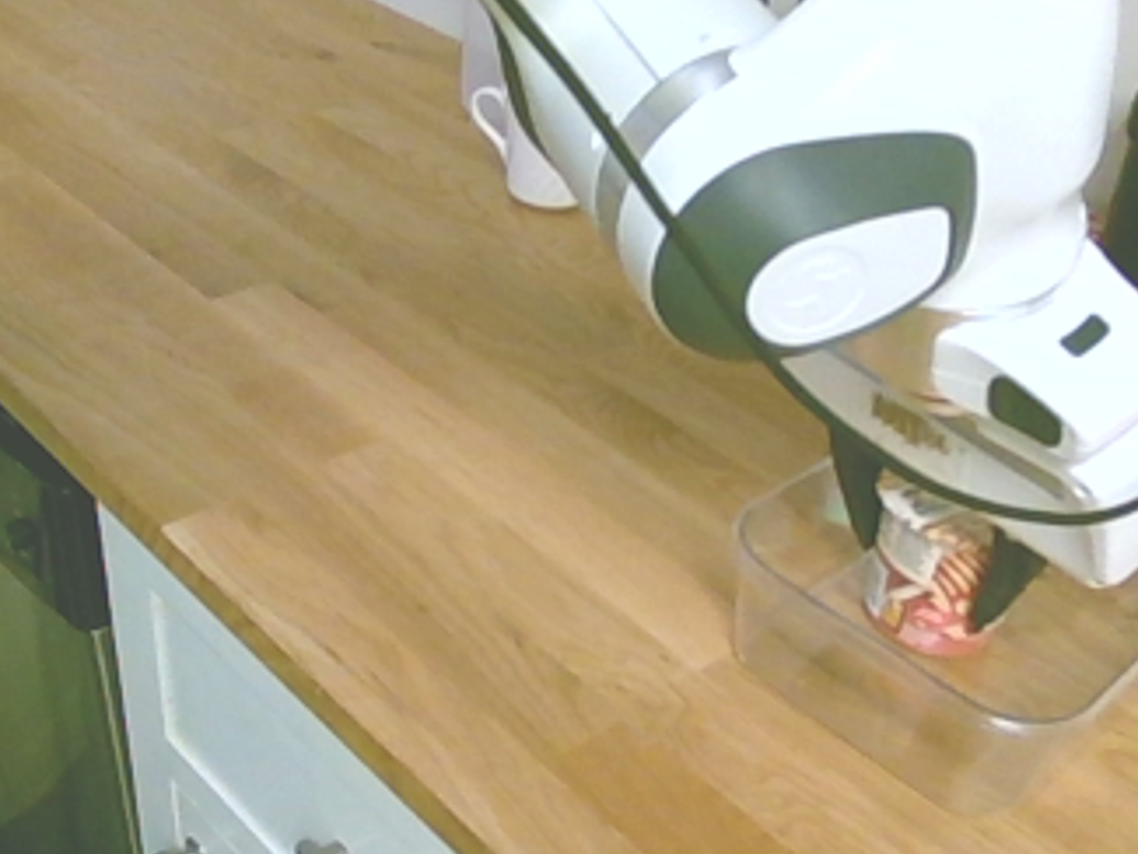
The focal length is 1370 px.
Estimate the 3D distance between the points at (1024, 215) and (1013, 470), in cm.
12.3
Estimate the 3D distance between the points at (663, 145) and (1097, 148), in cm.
14.7
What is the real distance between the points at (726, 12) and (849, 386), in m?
0.199
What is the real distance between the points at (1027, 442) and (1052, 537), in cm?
5.7
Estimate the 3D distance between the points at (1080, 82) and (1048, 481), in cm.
16.6
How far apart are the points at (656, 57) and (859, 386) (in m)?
0.204
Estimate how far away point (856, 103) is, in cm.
41.0
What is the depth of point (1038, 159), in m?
0.437
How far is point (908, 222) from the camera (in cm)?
41.9
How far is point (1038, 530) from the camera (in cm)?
55.3
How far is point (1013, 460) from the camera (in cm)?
54.4
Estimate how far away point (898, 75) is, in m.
0.409
